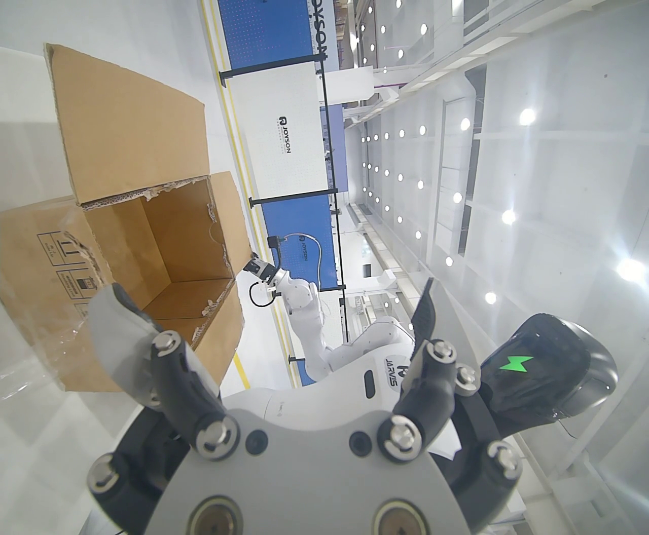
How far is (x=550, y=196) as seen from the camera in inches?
161.57

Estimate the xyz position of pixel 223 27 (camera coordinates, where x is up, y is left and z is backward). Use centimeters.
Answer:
(239.6, 84.5, -220.8)

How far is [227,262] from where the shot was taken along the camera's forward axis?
21.38 inches

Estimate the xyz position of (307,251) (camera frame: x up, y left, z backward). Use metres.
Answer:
(0.289, 0.038, -3.402)

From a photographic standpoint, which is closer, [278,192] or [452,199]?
[278,192]

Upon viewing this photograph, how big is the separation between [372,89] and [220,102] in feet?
18.879

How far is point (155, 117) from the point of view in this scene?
280 millimetres

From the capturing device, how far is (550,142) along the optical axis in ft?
12.824

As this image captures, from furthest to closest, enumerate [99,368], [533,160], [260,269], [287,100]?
[533,160] → [287,100] → [260,269] → [99,368]

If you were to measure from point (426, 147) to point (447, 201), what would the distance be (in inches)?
67.78

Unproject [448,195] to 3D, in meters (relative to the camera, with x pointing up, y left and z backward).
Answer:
(2.094, -3.798, -6.524)

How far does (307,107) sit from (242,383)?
2943 mm

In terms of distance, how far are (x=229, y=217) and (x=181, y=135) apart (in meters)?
0.214

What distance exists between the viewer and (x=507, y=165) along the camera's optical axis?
4760 millimetres

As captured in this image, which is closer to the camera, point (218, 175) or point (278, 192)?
point (218, 175)

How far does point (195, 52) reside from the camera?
1937mm

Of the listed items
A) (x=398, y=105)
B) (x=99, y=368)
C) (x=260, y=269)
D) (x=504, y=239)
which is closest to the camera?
(x=99, y=368)

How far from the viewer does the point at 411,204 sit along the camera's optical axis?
315.23 inches

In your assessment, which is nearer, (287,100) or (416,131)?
(287,100)

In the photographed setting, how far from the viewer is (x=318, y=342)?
0.797m

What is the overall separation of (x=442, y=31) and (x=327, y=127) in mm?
4972

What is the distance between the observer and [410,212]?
318.27 inches

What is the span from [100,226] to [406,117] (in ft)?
29.846
